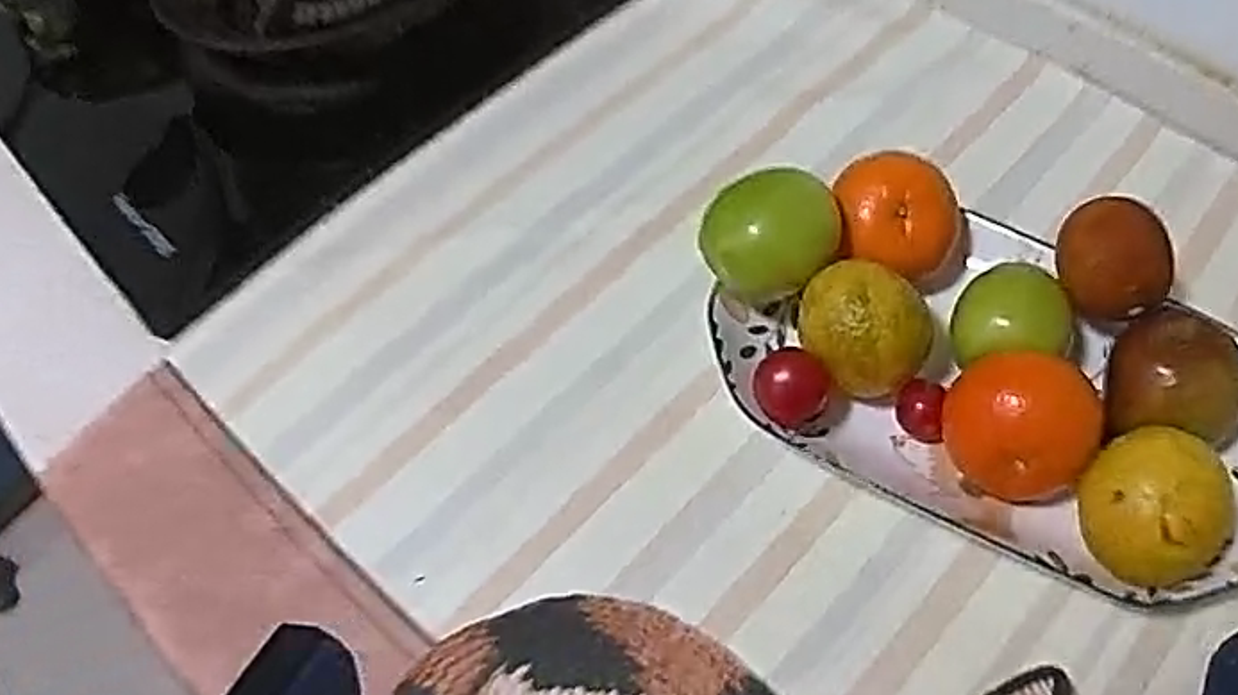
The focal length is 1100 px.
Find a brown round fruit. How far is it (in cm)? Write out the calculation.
Pixel: (1110, 247)
Endpoints: (1094, 199), (1133, 316)
Size in pixels = √((1133 - 1094)² + (316 - 199)²) = 123 px
Actual size ≈ 5.3 cm
Depth = focal length · actual size / size in pixels = 1100 · 5.3 / 123 = 47.4 cm
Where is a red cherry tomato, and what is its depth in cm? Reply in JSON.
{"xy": [792, 385], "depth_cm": 44.4}
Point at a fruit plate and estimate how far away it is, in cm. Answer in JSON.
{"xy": [861, 442], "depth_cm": 46.4}
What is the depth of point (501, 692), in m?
0.401
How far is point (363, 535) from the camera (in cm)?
44.0
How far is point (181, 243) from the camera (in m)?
0.532
